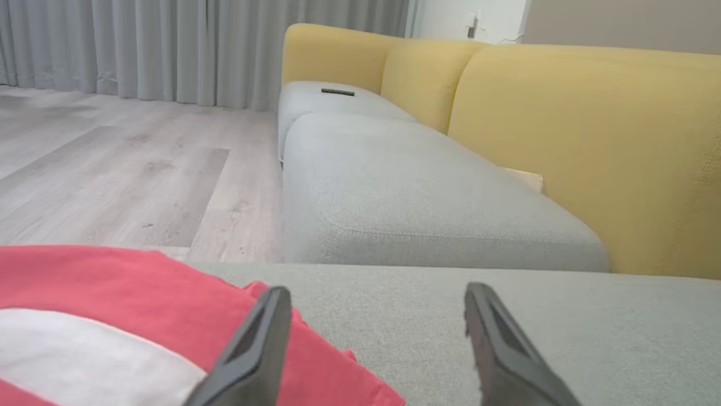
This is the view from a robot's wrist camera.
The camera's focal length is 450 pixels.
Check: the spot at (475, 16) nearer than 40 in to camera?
no
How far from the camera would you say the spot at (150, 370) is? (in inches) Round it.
about 7 in
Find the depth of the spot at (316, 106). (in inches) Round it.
about 70 in
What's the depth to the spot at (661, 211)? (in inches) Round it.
about 30 in
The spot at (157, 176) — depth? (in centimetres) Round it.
about 184 cm
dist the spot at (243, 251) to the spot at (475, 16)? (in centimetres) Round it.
about 177 cm
